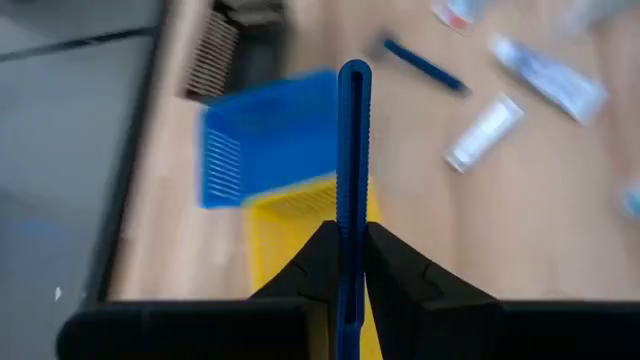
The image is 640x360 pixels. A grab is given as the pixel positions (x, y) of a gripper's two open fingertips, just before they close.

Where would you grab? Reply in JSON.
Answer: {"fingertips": [[407, 76], [428, 55]]}

